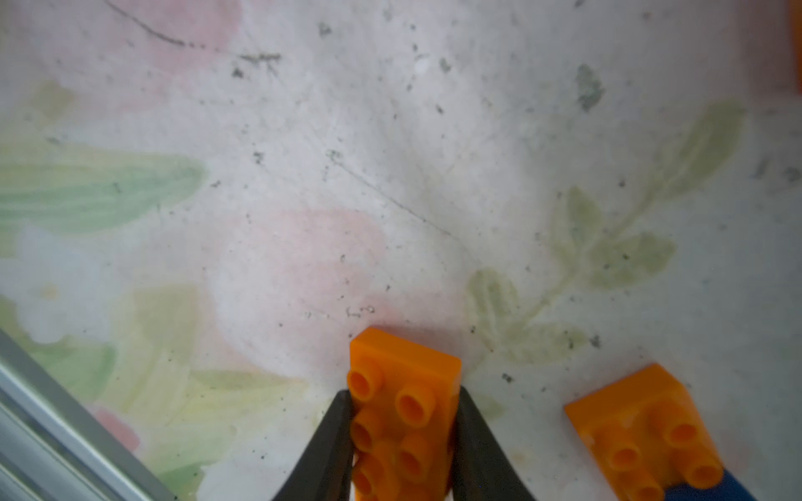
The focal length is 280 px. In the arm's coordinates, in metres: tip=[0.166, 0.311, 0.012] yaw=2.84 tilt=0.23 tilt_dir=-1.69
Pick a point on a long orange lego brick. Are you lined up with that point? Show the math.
Long orange lego brick: pixel (406, 380)
Spot straight below the gripper: (398, 405)
Error right in the image ≈ 0.002 m
Error up in the image ≈ 0.020 m
Image right, in the arm's axes = (cos(yaw), sin(yaw)) = (cos(2.84), sin(2.84)) = (-0.955, 0.297)
Image up, in the arm's axes = (-sin(yaw), cos(yaw)) = (-0.297, -0.955)
Move = error right · image right + error up · image up = 0.002 · (-0.955, 0.297) + 0.020 · (-0.297, -0.955) = (-0.008, -0.019) m
New position = tip + move = (0.166, 0.311) + (-0.008, -0.019) = (0.158, 0.292) m
Length of the move = √((-0.008)² + (-0.019)²) = 0.021 m
Lined up (within 0.02 m)? 0.021 ≥ 0.02, so no
